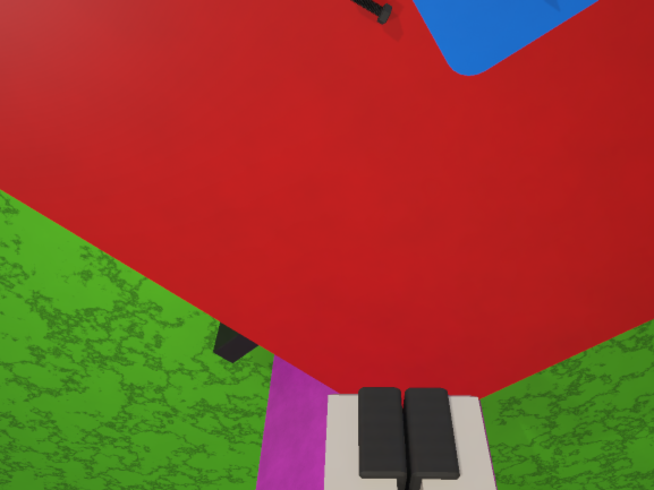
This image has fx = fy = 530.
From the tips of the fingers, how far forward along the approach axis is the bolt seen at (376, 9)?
Approximately 27 cm.
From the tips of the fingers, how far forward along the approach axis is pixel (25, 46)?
Approximately 27 cm.
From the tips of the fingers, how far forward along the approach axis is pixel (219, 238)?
Approximately 28 cm.
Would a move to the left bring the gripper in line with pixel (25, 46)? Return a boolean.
True
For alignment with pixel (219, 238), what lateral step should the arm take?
Left 11 cm.
